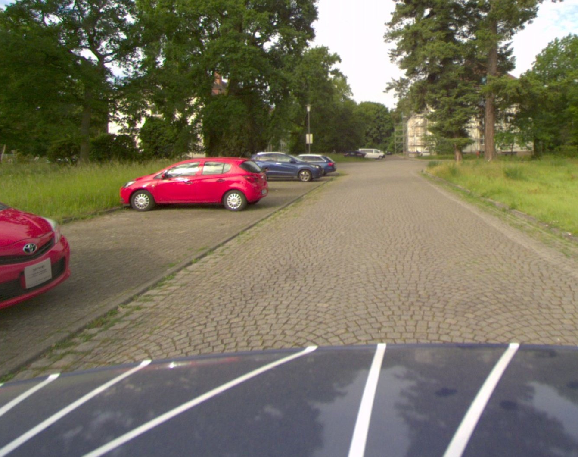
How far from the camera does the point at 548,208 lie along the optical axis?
8.39m

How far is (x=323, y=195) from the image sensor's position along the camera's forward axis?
15333 mm

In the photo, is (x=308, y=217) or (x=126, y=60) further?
(x=126, y=60)

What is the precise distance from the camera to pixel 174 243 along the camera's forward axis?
28.1 ft

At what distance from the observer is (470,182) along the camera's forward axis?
1535cm

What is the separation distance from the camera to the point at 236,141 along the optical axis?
59256mm

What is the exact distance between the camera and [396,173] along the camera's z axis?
26388 mm

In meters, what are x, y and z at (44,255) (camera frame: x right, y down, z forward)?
(-2.54, 0.22, 5.17)

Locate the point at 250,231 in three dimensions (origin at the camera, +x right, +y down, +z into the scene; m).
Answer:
(-0.75, 0.02, 9.31)

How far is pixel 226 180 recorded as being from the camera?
11343 millimetres

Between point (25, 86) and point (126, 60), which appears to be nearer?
point (25, 86)

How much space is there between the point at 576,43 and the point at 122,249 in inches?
2349

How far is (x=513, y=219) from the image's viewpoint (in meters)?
8.70

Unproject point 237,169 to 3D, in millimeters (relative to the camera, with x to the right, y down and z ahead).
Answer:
(-1306, -1668, 11404)

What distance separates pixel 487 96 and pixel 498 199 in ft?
73.1

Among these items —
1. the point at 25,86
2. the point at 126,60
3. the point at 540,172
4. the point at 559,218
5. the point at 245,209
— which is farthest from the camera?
the point at 126,60

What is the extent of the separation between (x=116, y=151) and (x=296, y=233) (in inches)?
1439

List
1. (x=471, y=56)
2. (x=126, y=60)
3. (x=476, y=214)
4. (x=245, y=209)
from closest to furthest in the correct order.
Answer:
(x=476, y=214), (x=245, y=209), (x=471, y=56), (x=126, y=60)

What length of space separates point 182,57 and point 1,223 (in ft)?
133

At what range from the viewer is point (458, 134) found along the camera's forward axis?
30.0 meters

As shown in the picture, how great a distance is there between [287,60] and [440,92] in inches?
682

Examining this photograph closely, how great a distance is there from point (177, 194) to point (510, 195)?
9502mm

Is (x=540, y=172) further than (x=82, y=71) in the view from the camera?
No
